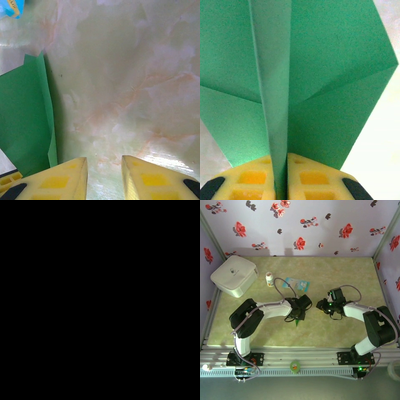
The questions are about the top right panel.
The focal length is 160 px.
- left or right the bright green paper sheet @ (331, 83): Right
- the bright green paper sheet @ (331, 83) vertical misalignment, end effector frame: Up by 4.3cm
